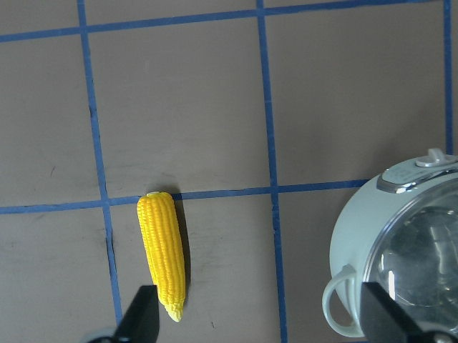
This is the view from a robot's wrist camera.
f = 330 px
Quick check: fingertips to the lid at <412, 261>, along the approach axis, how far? 9.5 inches.
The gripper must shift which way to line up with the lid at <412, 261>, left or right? Right.
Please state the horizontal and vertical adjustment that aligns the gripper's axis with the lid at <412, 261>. Right: 8.3 inches, then down: 3.1 inches.
